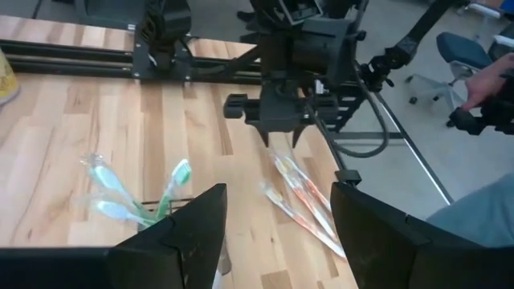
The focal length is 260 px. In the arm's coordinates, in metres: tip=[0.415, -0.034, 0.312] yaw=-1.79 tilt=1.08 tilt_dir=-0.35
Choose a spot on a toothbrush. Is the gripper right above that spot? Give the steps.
Toothbrush: at (181, 173)
Spot straight below the gripper: below the image
Error right in the image ~ -0.058 m
Error up in the image ~ 0.095 m
Image right, in the arm's axes = (cos(yaw), sin(yaw)) = (cos(-1.79), sin(-1.79)) = (-0.217, -0.976)
Image up, in the arm's axes = (-sin(yaw), cos(yaw)) = (0.976, -0.217)
Move = error right * image right + error up * image up = -0.058 * (-0.217, -0.976) + 0.095 * (0.976, -0.217) = (0.105, 0.036) m
New position = tip + move = (0.415, -0.034) + (0.105, 0.036) = (0.520, 0.002) m
Length of the move = sqrt(0.105**2 + 0.036**2) = 0.111 m
Lined up (within 0.02 m)? 0.111 >= 0.02, so no
